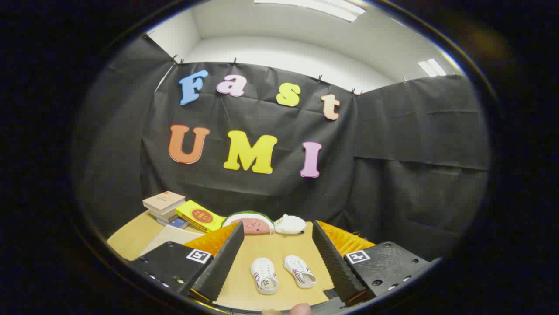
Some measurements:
Question: Range to pixel column 196, row 131? [centimeters]
Answer: 93.0 cm

Question: Depth reading at pixel column 278, row 155? [centimeters]
Answer: 106.2 cm

Question: Is pixel column 271, row 70 nearer than 200 cm to the camera or not? Answer yes or no.
Answer: yes

Question: Could you check if pixel column 322, row 183 is closer to the camera than 60 cm? Answer yes or no.
Answer: no

